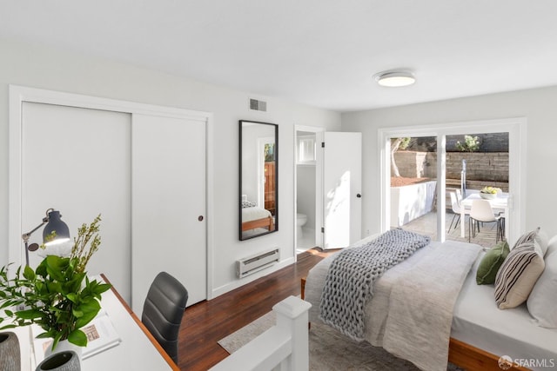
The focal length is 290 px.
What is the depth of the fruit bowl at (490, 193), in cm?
386.6
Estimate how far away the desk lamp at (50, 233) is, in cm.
147.0
